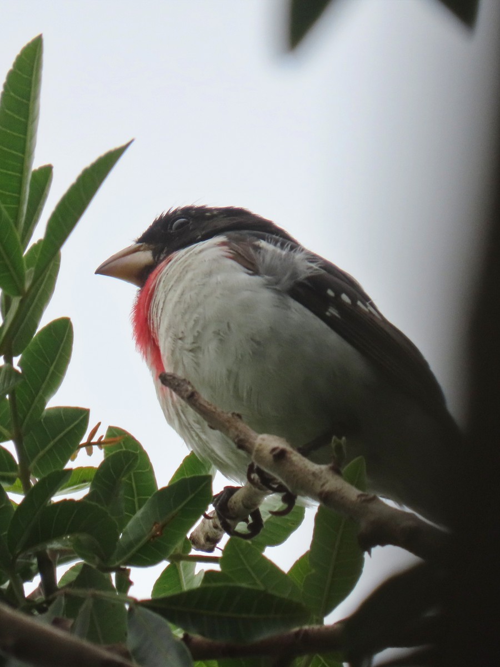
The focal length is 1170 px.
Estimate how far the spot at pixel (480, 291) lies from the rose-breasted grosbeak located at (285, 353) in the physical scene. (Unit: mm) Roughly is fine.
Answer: From the rose-breasted grosbeak located at (285, 353) to the spot at pixel (480, 291) it is 167mm.
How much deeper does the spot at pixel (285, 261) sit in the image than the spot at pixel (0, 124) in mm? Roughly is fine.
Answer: The spot at pixel (285, 261) is more remote from the camera than the spot at pixel (0, 124) by 95mm.
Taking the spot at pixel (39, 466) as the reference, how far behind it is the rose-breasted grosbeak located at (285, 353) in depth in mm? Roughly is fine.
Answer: Along the optical axis, the rose-breasted grosbeak located at (285, 353) is offset behind the spot at pixel (39, 466) by 66mm.
